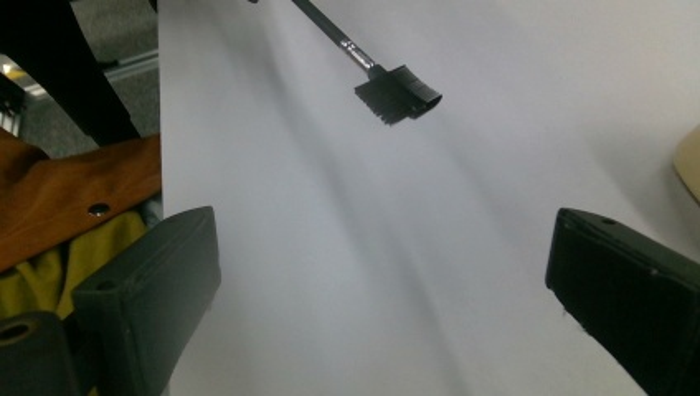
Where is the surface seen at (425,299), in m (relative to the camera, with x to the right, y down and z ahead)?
(0.039, 0.053, 0.183)

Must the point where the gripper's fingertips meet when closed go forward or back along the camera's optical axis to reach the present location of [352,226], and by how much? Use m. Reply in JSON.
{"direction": "forward", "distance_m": 0.092}

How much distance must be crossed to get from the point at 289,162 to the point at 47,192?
21.5 centimetres

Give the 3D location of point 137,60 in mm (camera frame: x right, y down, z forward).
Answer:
(-760, -492, 1280)

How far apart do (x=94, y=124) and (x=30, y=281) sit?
310mm

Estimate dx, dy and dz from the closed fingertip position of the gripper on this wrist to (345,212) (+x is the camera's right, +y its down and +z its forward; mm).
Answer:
(-11, 2, 96)

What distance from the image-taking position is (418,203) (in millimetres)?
207

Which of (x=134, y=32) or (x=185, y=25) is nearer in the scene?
(x=185, y=25)

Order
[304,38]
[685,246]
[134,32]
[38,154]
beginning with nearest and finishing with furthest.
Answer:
[685,246], [304,38], [38,154], [134,32]

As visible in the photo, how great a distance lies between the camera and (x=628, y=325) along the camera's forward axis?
0.229 feet

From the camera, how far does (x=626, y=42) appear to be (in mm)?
244

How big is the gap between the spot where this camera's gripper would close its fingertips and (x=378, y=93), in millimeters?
53

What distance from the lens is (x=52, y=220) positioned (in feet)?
0.863

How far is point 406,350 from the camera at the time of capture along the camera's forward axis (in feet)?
0.570

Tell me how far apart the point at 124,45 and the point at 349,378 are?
5.191 ft

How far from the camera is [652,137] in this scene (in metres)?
0.210

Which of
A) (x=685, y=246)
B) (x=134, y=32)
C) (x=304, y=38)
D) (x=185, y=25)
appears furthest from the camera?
(x=134, y=32)

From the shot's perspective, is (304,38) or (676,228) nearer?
(676,228)

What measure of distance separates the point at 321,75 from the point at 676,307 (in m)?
0.237

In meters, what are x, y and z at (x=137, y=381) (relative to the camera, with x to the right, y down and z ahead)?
(-0.036, 0.032, 0.061)

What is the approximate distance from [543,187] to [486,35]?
0.413 feet

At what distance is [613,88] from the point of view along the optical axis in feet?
0.749

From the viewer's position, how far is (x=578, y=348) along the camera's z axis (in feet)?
0.546

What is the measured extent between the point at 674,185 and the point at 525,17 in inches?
5.97

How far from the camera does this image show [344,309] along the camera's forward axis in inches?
7.29

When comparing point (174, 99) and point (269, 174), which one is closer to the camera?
point (269, 174)

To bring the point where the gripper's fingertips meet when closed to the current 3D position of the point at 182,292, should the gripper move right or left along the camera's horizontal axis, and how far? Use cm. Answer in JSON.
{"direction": "left", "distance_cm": 4.4}
